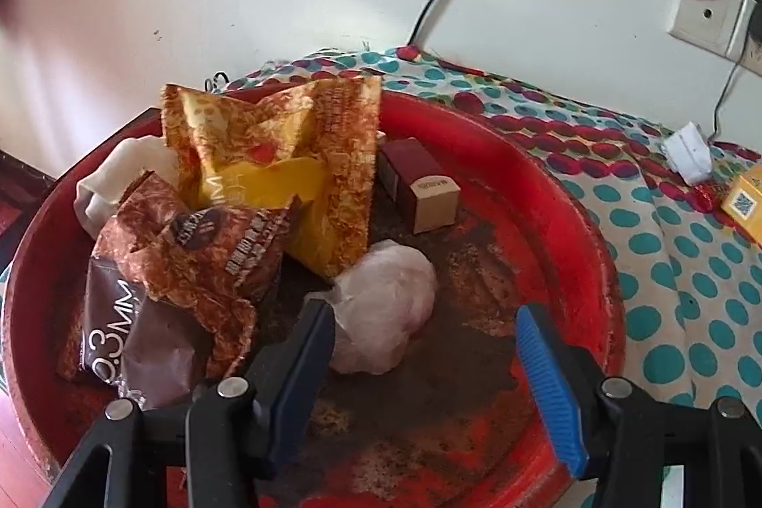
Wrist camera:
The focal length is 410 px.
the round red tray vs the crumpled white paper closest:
round red tray
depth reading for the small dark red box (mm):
232
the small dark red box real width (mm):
36
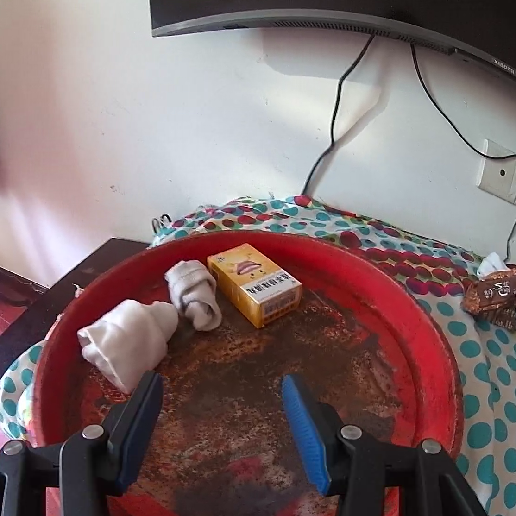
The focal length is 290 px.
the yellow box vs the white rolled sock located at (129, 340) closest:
white rolled sock
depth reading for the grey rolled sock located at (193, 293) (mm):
237
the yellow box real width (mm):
57
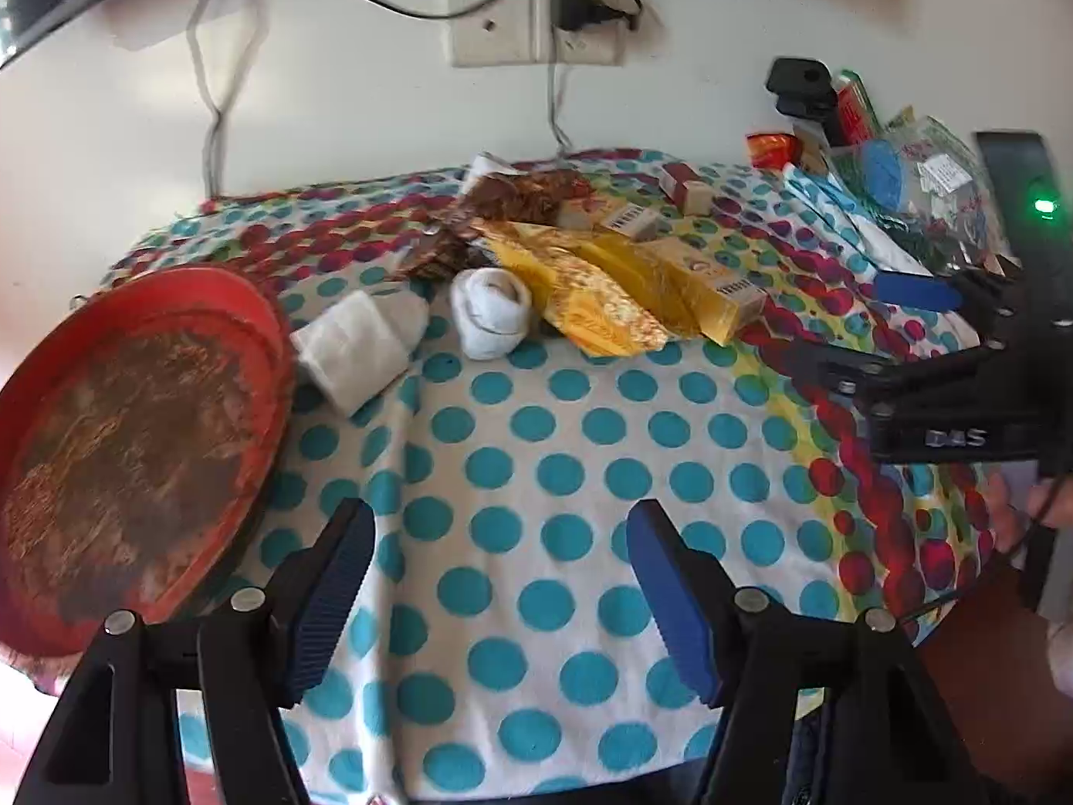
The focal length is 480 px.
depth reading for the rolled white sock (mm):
235
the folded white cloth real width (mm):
53
